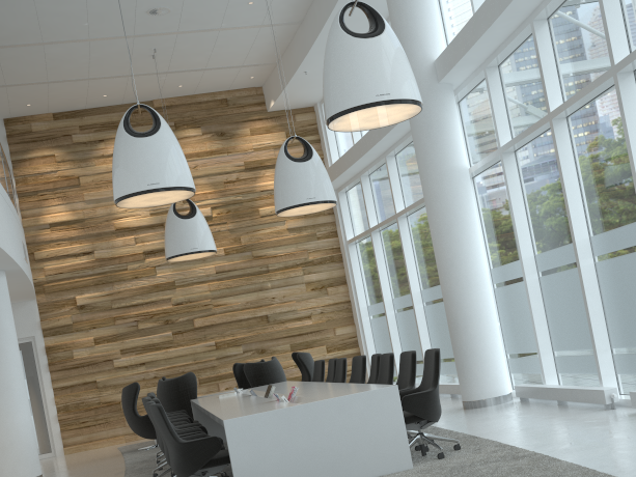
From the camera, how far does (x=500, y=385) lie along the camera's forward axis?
38.7ft

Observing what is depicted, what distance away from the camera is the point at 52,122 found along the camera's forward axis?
743 inches

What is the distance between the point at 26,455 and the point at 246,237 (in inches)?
287

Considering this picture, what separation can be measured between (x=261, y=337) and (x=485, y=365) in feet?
25.6

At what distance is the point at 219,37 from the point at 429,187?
19.2 ft

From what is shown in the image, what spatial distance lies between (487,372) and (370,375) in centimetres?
184

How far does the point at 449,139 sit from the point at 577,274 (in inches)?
112

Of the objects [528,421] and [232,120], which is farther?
[232,120]

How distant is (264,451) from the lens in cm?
749

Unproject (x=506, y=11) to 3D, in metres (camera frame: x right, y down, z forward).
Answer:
(2.00, -2.39, 9.85)

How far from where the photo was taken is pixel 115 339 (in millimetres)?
18463

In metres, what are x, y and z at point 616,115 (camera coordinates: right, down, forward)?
(2.87, -1.18, 8.80)

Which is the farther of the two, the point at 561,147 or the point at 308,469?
the point at 561,147

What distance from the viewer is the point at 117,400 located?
18302 mm

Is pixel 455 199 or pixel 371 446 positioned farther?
pixel 455 199

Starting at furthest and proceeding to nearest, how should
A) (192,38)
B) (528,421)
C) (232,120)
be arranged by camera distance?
(232,120) > (192,38) > (528,421)

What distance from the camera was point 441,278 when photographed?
478 inches

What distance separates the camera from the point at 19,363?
13392mm

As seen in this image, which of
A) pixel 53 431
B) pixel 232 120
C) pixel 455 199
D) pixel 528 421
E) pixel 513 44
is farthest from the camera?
pixel 232 120

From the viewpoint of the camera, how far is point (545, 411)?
33.0ft

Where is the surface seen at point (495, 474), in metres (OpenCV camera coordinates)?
(1.31, 1.74, 6.63)

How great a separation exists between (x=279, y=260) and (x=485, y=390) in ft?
26.4

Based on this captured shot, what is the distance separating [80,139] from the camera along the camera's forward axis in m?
18.9
